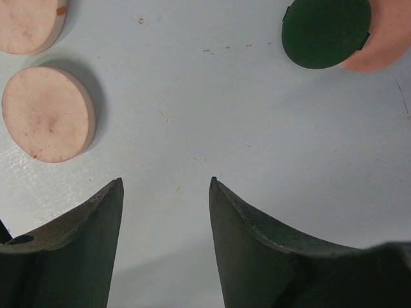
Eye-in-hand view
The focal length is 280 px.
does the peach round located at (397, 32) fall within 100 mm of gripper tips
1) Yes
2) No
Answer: 2) No
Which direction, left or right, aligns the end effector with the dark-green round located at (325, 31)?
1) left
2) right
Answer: 2) right
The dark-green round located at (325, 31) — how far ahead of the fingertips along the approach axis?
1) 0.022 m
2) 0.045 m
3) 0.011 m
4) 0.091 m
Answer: 4) 0.091 m
